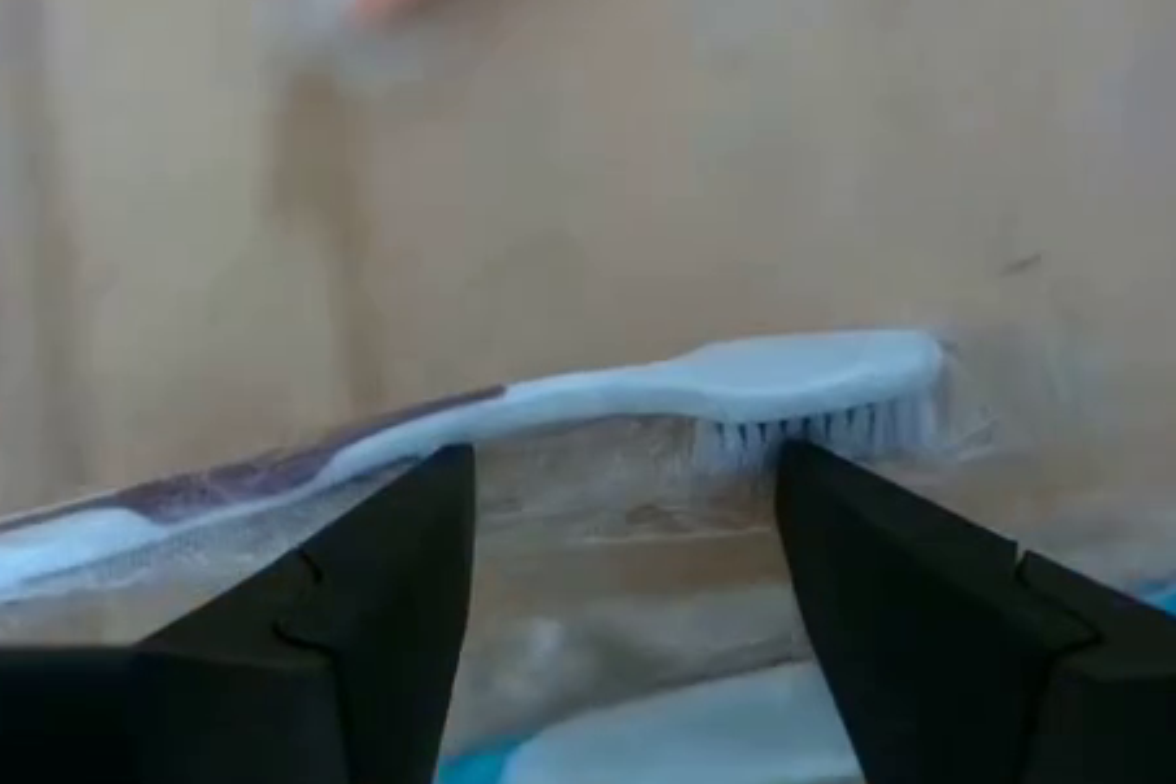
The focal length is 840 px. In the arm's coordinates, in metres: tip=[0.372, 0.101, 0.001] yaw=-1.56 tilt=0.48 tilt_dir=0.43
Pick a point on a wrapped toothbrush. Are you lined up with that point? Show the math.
Wrapped toothbrush: pixel (569, 403)
Going straight down, the gripper lands at: (627, 477)
Offset right in the picture ~ -0.006 m
Offset up in the picture ~ 0.010 m
Picture right, in the arm's axes = (cos(yaw), sin(yaw)) = (cos(-1.56), sin(-1.56)) = (0.011, -1.000)
Picture up, in the arm's axes = (-sin(yaw), cos(yaw)) = (1.000, 0.011)
Move = offset right * picture right + offset up * picture up = -0.006 * (0.011, -1.000) + 0.010 * (1.000, 0.011) = (0.010, 0.006) m
Goal = tip + move = (0.372, 0.101) + (0.010, 0.006) = (0.382, 0.107) m
Distance to move = sqrt(0.010**2 + 0.006**2) = 0.012 m
Lined up (within 0.02 m)? 0.012 < 0.02, so yes
